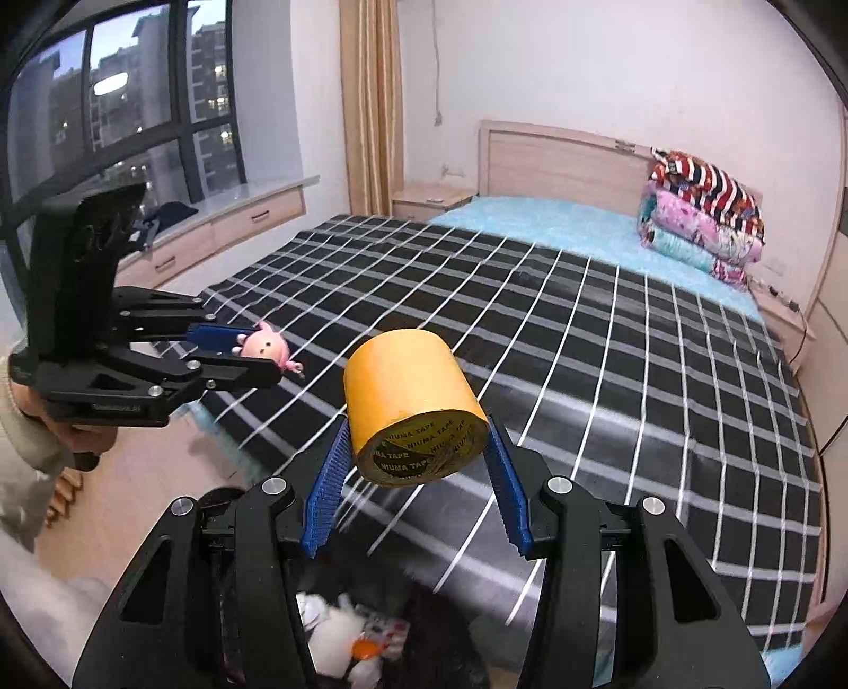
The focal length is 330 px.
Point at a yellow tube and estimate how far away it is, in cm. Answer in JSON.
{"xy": [419, 424], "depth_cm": 9.7}
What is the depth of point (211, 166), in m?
1.587
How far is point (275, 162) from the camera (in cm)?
159.1
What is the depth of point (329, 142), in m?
1.572
